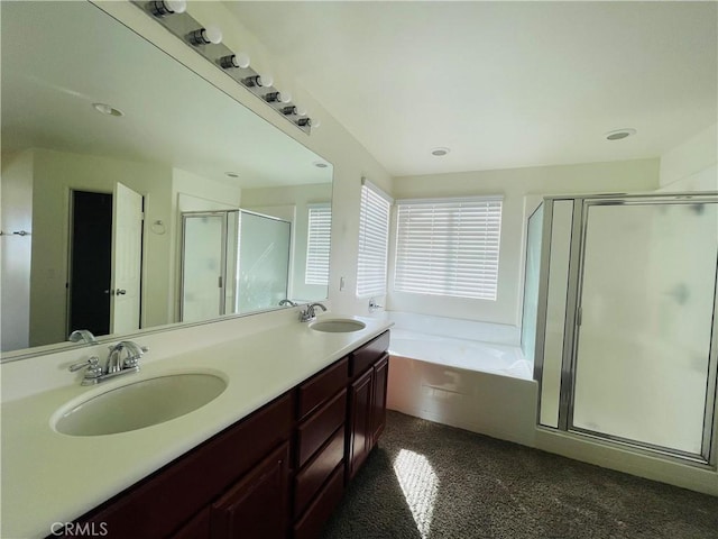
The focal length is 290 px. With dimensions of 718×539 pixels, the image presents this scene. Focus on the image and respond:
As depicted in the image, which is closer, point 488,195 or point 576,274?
point 576,274

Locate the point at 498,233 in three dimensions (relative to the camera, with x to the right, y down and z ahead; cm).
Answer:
(159, -42, 326)

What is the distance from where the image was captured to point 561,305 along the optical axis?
88.2 inches

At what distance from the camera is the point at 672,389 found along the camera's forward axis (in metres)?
2.01

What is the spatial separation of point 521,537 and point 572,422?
1.11m

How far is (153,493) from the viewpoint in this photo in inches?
23.1

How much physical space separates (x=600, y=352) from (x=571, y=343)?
0.66 ft

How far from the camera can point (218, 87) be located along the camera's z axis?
1296 millimetres

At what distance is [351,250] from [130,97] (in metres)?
1.80

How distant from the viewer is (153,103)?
1.12 meters

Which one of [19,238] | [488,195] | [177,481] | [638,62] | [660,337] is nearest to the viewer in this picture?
[177,481]

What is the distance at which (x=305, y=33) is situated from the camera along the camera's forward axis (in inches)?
55.6

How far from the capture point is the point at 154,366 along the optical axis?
3.38ft

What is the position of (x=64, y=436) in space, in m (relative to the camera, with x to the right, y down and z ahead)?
(-0.65, 0.37, 0.63)

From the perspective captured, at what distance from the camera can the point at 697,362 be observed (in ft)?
6.36

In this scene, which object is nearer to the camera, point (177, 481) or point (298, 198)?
point (177, 481)

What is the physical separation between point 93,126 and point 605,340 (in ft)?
10.4

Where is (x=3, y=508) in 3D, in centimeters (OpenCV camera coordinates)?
(-55, 37, 44)

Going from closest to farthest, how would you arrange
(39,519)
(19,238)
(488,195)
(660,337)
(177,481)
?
(39,519) < (177,481) < (19,238) < (660,337) < (488,195)

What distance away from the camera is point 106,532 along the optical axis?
20.2 inches

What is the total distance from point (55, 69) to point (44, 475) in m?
1.09

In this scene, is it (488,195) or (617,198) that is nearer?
(617,198)

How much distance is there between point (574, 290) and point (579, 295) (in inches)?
2.0
